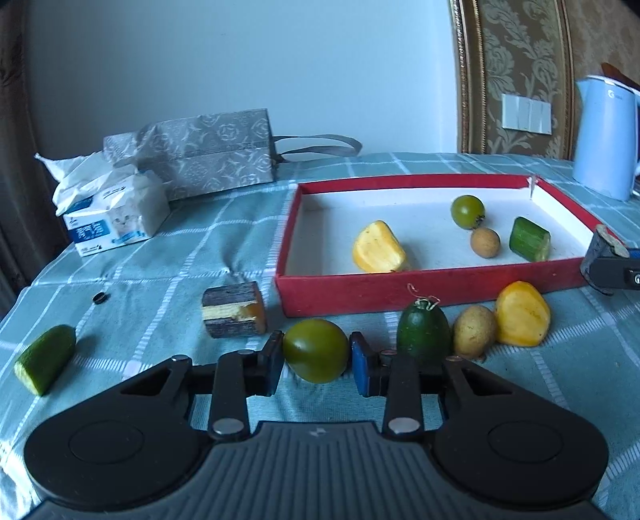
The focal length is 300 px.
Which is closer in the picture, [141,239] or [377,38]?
[141,239]

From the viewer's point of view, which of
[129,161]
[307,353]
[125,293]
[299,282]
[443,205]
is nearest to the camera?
[307,353]

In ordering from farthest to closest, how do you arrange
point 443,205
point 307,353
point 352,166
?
point 352,166
point 443,205
point 307,353

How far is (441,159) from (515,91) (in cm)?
34.2

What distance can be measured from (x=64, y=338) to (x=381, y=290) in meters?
0.248

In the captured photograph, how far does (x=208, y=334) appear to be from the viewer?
7.64 inches

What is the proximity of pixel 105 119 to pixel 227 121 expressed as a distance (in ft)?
1.843

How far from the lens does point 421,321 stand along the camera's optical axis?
14.0 cm

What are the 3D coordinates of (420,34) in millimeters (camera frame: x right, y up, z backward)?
(255, 572, -539)

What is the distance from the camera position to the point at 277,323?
0.650ft

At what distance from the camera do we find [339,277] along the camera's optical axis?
178mm

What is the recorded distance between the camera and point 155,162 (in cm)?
39.9

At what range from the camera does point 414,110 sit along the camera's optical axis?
65.3 centimetres

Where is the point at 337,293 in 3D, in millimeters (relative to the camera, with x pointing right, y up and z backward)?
(13, -17, -186)

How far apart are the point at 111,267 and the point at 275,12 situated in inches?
26.08

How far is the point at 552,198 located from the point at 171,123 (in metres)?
0.547

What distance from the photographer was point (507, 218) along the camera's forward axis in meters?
0.286

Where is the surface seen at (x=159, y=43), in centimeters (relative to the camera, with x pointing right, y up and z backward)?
(-40.7, 57.6, -52.8)

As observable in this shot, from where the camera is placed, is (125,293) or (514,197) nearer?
(125,293)

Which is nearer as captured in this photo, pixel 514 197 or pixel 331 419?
pixel 331 419

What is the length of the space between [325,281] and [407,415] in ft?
0.397

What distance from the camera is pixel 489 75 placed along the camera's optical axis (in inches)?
20.11

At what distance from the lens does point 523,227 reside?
0.215m
